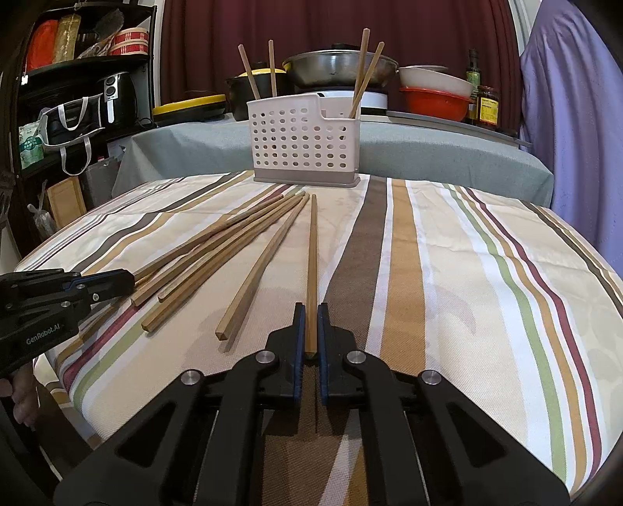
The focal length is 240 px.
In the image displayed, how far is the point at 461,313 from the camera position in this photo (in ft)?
0.417

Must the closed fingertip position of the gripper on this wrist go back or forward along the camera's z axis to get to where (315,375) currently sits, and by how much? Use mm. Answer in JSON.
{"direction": "back", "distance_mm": 27}

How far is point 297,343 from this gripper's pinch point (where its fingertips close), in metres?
0.044

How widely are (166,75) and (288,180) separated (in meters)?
1.218

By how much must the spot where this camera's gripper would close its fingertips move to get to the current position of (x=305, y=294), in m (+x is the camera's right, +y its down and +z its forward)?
(-0.005, -0.009, 0.022)

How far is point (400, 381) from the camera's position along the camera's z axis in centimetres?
6.6

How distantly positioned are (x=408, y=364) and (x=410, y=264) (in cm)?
9.0

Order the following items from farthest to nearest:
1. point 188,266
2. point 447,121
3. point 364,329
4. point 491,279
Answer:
point 447,121 → point 188,266 → point 491,279 → point 364,329

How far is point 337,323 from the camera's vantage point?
13.0 centimetres

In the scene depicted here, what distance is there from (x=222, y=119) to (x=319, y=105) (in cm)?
67.2

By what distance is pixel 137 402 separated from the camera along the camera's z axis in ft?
0.256

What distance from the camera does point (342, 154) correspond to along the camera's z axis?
1.109ft

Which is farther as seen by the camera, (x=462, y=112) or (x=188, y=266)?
(x=462, y=112)

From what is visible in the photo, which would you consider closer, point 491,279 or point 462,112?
point 491,279

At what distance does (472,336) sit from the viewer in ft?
0.362

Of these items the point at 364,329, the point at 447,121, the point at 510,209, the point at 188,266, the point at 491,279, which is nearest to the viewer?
the point at 364,329

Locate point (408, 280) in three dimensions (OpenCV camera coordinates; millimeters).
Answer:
(68, 21, 159)

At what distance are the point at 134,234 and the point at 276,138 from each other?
0.258m

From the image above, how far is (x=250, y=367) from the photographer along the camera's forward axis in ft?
0.224

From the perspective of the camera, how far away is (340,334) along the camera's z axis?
92 millimetres

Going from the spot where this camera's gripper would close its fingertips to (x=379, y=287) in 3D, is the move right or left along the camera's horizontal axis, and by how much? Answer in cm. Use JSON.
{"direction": "right", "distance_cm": 4.4}

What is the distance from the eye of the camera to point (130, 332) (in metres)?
0.117

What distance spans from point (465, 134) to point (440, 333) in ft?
1.800

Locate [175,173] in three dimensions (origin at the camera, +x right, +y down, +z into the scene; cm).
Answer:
(-43.9, -24.9, 65.6)

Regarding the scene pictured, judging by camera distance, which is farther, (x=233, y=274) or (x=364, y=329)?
(x=233, y=274)

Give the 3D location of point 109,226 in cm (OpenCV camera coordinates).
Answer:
(-31.4, -3.8, 27.2)

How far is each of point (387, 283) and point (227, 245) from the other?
0.136 meters
